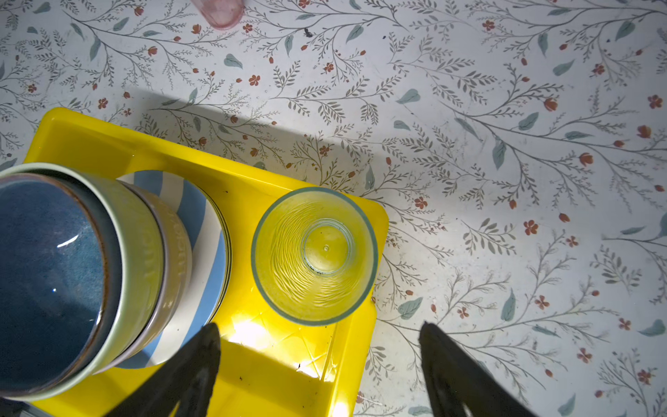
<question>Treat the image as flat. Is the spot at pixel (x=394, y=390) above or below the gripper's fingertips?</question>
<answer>Below.</answer>
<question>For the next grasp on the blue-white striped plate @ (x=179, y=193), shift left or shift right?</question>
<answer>Left.</answer>
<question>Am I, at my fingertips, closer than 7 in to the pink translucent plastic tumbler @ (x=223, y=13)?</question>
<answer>No.</answer>
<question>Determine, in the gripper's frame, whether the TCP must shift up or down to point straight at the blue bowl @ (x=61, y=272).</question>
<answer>Down.</answer>
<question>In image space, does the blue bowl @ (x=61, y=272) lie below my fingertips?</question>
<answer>No.</answer>
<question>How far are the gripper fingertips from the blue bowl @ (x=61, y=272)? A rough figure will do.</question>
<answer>27 cm.</answer>
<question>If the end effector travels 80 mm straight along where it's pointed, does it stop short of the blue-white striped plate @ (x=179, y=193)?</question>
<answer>Yes.</answer>
